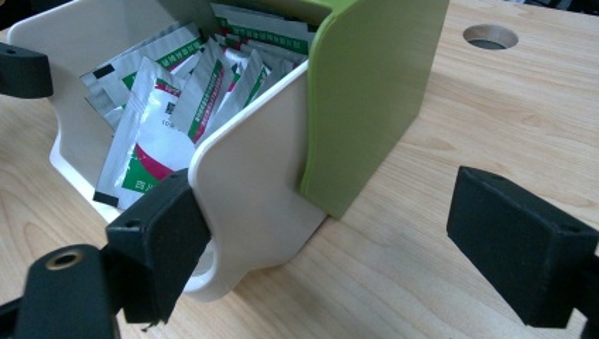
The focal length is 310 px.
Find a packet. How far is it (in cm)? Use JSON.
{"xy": [206, 86], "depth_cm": 16.4}
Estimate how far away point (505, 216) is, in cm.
7.5
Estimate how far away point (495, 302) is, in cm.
15.4
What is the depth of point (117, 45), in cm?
17.1
